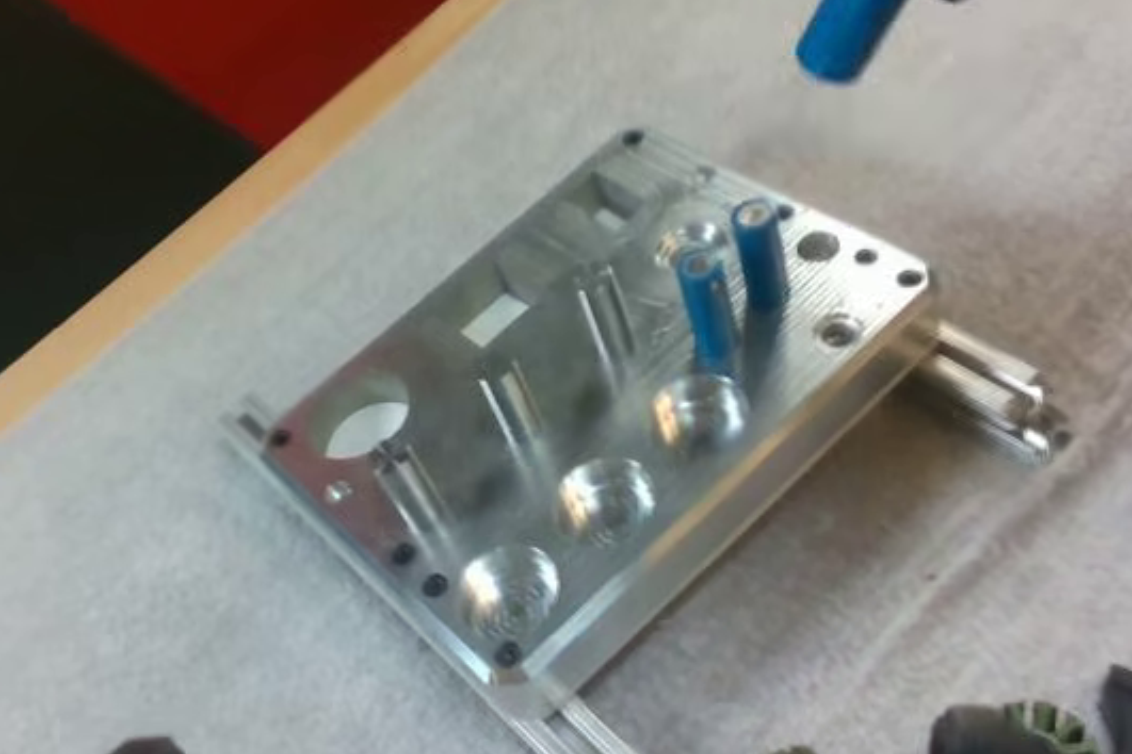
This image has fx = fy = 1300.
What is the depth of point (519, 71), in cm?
77.7
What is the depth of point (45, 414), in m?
0.72
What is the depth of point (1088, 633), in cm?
47.8
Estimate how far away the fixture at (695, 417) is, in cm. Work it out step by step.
Real size ≈ 25.1 cm
Endpoints: (449, 664), (877, 236)
Apparent size = √((877 − 449)² + (664 − 236)²) = 605 px
Depth = focal length × real size ÷ apparent size = 1300 × 25.1 ÷ 605 = 53.9 cm
